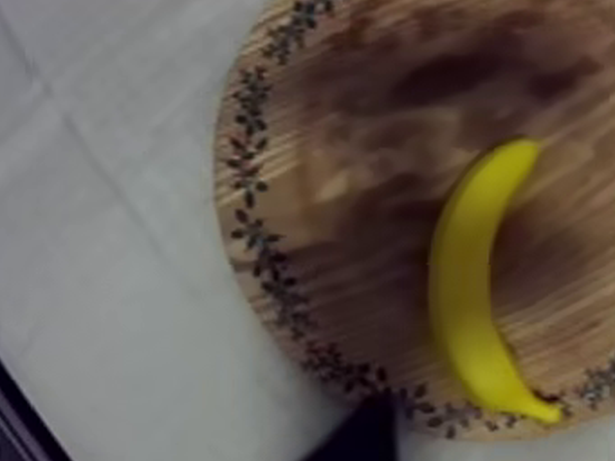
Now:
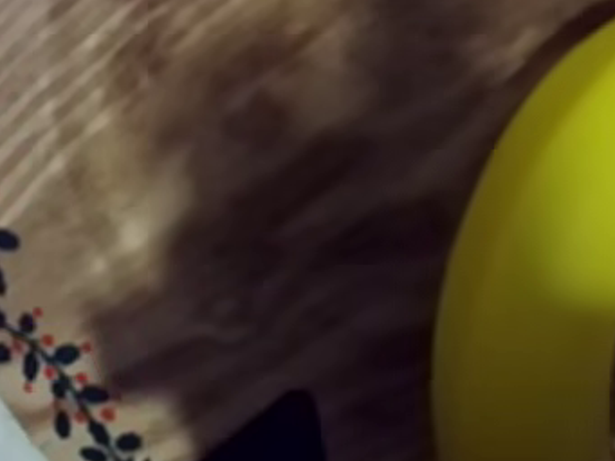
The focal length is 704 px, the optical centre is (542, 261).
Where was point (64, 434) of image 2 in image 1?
[256, 275]
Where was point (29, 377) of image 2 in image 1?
[249, 246]
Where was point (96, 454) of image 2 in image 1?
[268, 286]
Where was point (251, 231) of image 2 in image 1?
[368, 202]
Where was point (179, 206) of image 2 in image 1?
[343, 189]
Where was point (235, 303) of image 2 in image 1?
[354, 229]
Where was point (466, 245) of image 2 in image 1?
[449, 202]
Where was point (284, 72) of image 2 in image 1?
[392, 149]
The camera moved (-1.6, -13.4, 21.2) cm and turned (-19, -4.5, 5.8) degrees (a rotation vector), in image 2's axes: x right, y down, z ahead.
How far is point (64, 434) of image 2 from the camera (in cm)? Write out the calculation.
Same point in image 1: (256, 275)
Lens distortion: too large to triangulate
Depth ≈ 13.2 cm
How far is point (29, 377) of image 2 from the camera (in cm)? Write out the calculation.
Same point in image 1: (249, 246)
Lens distortion: too large to triangulate
Depth ≈ 12.7 cm
